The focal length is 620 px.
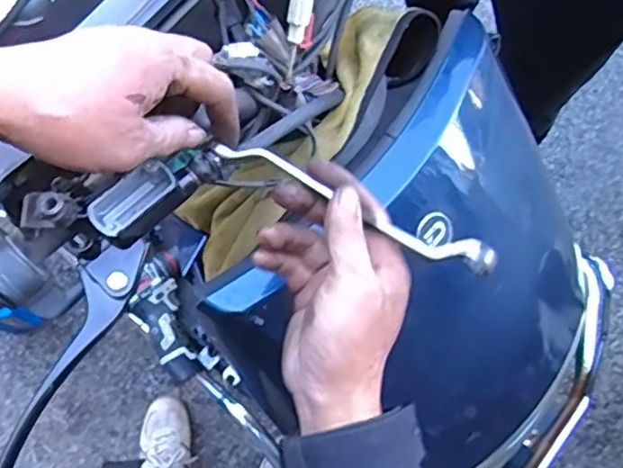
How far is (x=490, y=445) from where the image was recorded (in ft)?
2.175

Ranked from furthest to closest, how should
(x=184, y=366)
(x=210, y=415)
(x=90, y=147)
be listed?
(x=210, y=415) > (x=184, y=366) > (x=90, y=147)

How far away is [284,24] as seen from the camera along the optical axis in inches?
17.14

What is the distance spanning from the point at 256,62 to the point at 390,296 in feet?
0.605

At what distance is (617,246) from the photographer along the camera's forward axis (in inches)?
59.71

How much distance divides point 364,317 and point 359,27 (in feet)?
0.905

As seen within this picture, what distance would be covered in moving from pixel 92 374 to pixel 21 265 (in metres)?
1.113

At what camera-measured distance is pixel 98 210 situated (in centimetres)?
35.7

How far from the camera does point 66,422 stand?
1346mm

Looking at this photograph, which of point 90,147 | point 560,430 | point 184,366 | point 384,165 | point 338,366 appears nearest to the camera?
point 90,147

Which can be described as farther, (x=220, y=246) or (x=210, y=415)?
(x=210, y=415)

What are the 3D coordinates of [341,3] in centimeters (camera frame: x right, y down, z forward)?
(2.3, -17.3, 46.5)

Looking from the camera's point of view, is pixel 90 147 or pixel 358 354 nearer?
pixel 90 147

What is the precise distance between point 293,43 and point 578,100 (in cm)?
137.3

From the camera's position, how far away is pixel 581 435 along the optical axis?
1.392 m

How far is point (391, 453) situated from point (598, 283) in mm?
596

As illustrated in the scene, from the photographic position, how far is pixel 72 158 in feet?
0.962

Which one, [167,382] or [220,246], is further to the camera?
[167,382]

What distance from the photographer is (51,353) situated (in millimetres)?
1379

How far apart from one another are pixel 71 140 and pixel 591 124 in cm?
155.5

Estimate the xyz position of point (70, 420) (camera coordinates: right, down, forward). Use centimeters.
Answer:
(-52.2, 40.5, 134.9)

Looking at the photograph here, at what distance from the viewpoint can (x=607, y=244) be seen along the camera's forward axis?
1513mm

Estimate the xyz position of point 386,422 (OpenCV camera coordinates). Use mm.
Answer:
(41, 103, 339)
